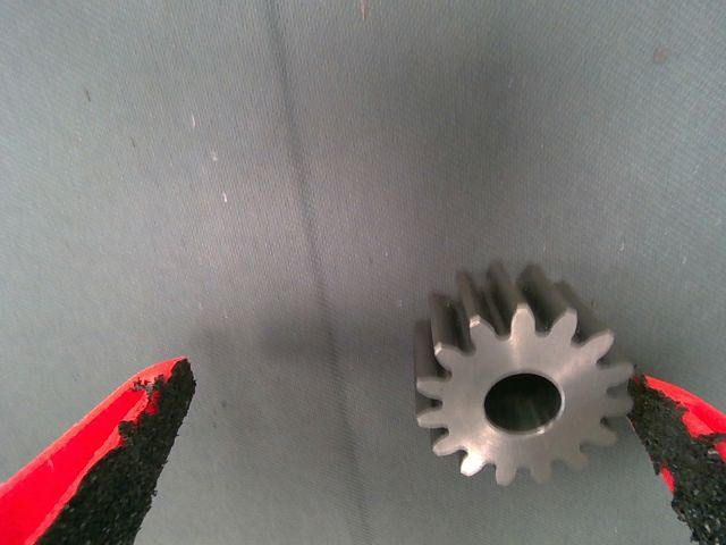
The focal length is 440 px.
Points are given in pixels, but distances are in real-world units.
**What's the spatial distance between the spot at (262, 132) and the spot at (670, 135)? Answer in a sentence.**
Between the spot at (262, 132) and the spot at (670, 135), the distance is 8.7 centimetres.

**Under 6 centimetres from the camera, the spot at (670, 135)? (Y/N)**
N.

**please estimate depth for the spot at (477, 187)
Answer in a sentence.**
The depth at the spot at (477, 187) is 9.8 centimetres.

